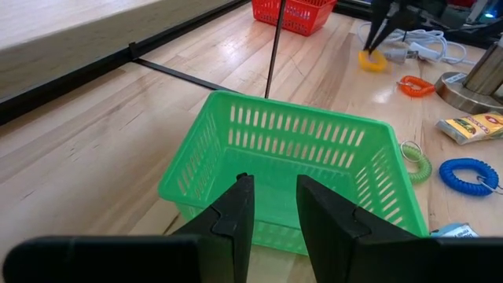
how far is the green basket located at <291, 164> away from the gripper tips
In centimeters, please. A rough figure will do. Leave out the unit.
14
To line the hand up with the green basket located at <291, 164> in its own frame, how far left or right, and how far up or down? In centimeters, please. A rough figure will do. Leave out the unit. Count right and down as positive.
3, 5
